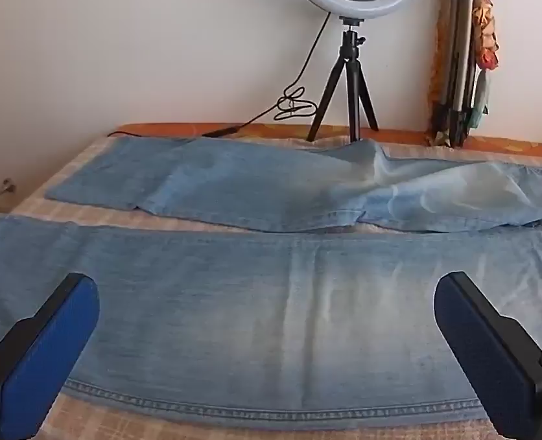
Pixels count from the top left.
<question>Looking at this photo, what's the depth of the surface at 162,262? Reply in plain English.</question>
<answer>The depth is 42.3 cm.</answer>
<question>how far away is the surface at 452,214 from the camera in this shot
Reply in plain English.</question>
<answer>45.8 cm.</answer>
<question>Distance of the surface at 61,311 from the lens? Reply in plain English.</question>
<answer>Around 8.5 cm.</answer>
